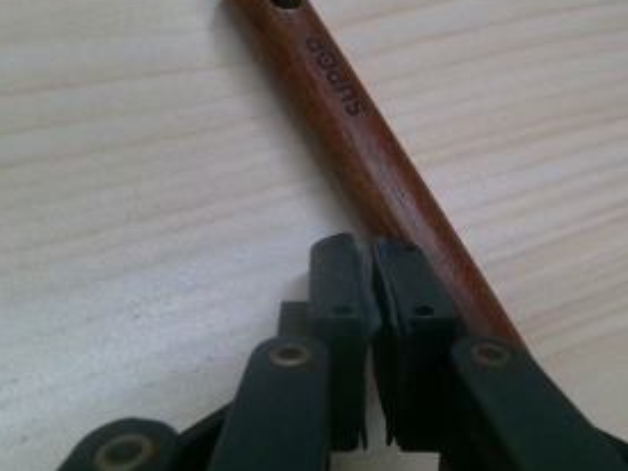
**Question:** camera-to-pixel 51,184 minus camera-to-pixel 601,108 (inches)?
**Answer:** -1.4 inches

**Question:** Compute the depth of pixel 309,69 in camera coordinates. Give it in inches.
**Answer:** 3.8 inches

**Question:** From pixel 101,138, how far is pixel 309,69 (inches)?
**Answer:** 2.1 inches

